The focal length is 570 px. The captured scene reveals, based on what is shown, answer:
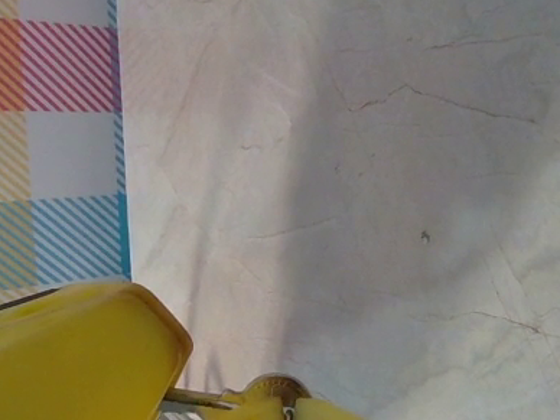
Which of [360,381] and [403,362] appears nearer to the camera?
[403,362]

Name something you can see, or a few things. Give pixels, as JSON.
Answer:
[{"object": "padlock", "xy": [277, 384]}]

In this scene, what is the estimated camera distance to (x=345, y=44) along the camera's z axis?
254mm

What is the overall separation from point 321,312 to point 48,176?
15.23 inches

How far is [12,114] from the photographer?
0.546 metres

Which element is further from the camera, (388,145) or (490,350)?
(388,145)

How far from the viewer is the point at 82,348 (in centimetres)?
8.5

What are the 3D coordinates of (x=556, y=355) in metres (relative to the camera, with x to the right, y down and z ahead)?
(0.088, 0.046, 0.179)

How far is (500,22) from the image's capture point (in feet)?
0.614

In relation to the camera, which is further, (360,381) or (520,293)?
(360,381)

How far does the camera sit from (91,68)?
0.582 metres

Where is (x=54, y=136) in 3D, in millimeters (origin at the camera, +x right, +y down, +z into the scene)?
(-226, -74, 567)

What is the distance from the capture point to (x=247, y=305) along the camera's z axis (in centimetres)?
35.1

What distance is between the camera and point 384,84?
9.25 inches

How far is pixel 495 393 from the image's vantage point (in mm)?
199

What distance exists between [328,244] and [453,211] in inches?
3.13

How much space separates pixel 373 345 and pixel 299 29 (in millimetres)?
156

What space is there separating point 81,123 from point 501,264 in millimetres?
489
